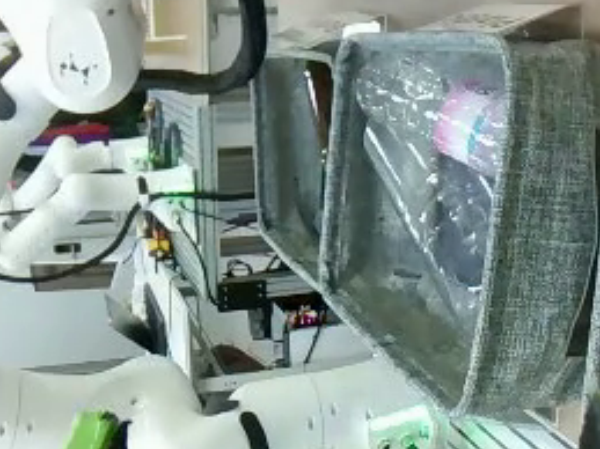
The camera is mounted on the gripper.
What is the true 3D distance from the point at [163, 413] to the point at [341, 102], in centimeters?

approx 46.5 cm

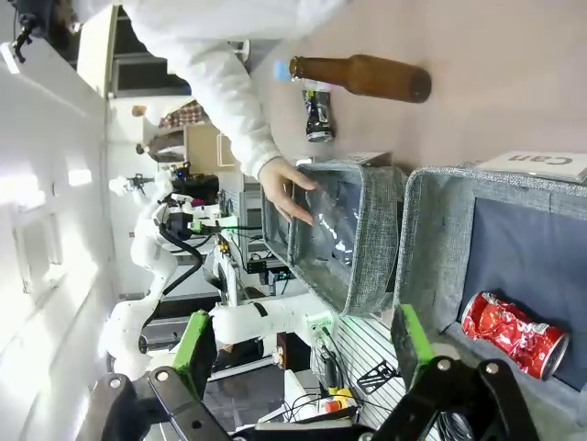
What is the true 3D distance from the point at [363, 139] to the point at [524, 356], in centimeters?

approx 44.7 cm

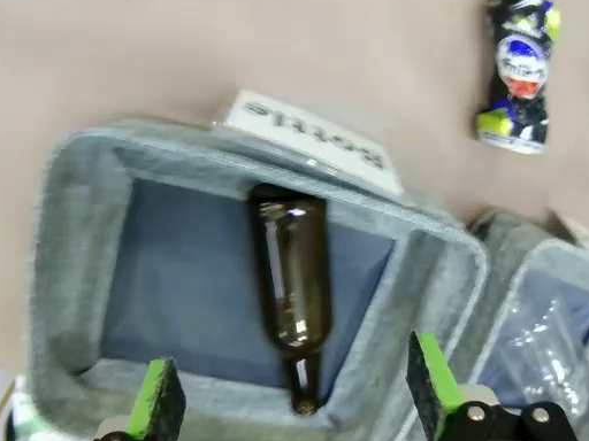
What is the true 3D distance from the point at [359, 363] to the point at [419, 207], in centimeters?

approx 16.7 cm

